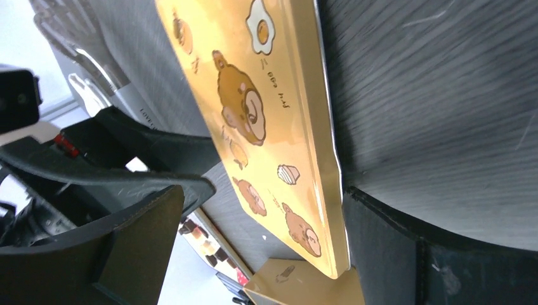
To be level with the bear-print lid, the gripper must still advance 0.034 metres.
I need to move sideways to line up with the bear-print lid, and the move is 0.005 metres to the left.
